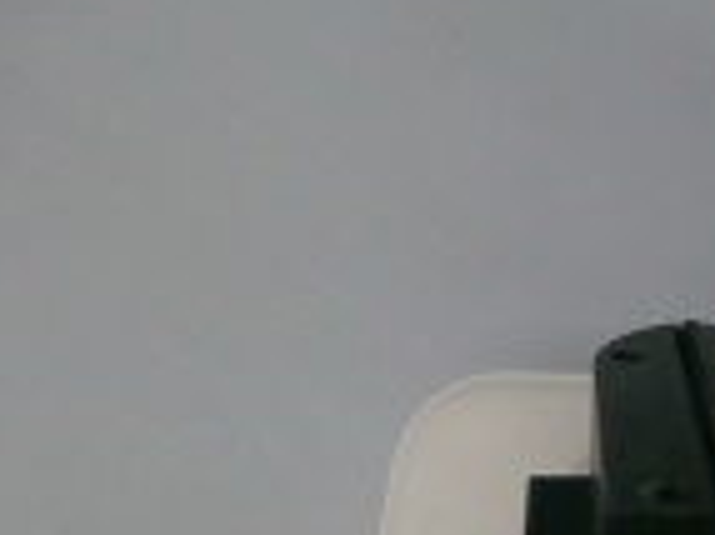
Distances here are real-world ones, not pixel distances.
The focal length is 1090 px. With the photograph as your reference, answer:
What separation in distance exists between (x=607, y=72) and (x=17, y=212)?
103mm

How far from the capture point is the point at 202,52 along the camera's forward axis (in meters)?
0.20

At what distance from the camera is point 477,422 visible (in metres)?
0.12

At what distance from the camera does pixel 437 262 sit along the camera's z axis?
6.37 inches

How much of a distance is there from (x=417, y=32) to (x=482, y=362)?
2.32 inches

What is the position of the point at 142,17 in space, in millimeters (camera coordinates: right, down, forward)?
(-36, -44, 206)

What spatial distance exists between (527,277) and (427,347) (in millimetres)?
17

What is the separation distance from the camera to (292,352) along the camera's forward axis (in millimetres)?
166

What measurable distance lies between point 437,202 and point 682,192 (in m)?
0.04

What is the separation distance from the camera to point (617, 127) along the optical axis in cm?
15.8

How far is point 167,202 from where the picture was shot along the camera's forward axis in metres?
0.19

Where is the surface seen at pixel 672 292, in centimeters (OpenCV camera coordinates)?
(4.3, 0.3, 14.5)

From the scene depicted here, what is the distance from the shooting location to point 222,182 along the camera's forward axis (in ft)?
0.60

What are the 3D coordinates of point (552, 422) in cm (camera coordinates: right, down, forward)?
(2.1, 1.7, 11.5)

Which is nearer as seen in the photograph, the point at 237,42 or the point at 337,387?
the point at 337,387

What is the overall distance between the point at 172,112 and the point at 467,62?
0.172 ft

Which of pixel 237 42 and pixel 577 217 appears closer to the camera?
pixel 577 217

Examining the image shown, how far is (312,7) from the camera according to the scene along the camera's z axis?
19.1cm

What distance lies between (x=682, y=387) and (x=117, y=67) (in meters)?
0.14

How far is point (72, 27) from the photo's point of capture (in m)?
0.21

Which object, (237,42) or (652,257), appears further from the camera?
(237,42)
